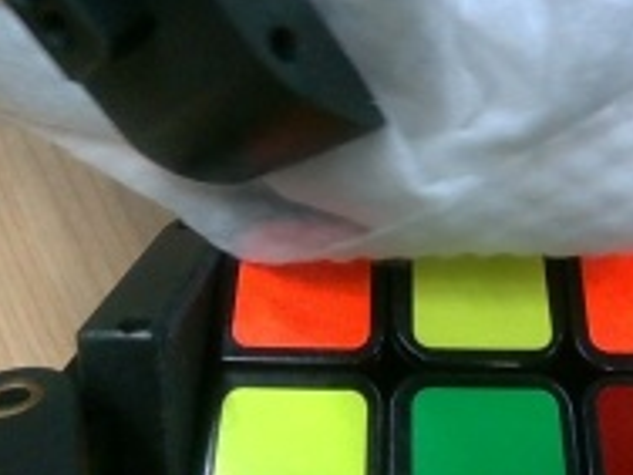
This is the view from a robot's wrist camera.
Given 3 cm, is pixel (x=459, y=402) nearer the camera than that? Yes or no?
no

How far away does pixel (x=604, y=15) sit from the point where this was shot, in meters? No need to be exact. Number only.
0.06

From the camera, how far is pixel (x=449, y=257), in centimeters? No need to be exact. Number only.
8

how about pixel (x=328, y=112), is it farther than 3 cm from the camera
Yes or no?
yes

